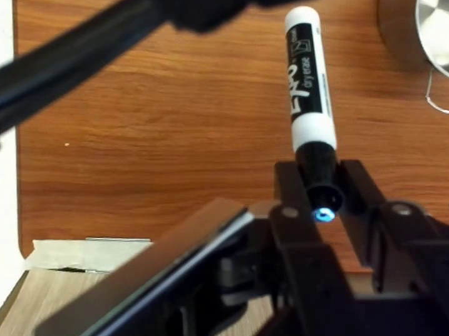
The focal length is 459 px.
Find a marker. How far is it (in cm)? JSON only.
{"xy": [307, 70], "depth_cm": 18.9}
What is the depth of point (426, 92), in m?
0.345
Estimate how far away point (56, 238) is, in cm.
34.4
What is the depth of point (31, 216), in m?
0.338
